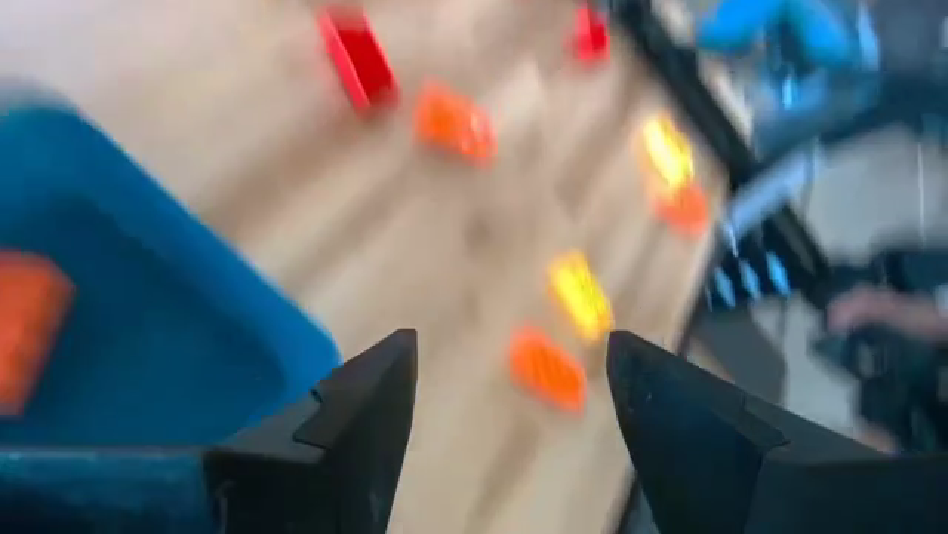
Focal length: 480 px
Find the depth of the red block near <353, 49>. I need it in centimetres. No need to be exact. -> 35
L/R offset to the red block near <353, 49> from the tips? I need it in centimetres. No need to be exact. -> left 10
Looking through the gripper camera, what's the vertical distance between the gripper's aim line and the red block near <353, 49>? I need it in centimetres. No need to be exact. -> up 9
